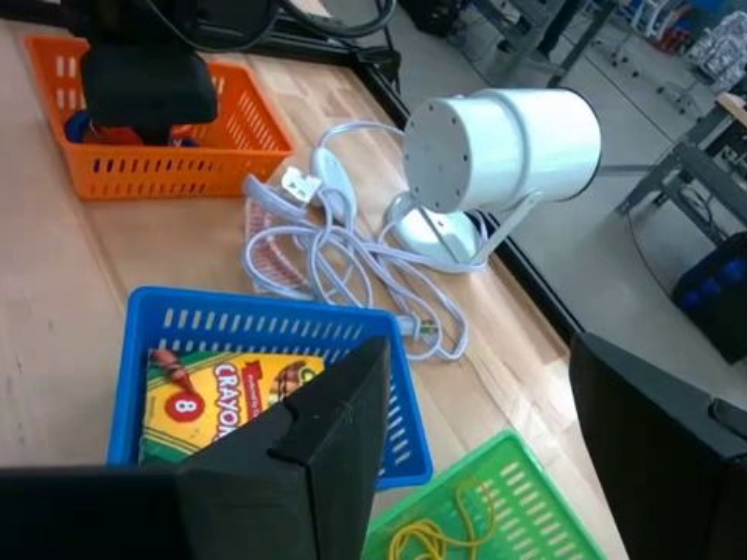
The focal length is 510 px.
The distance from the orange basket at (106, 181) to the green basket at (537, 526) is 14.0 in.
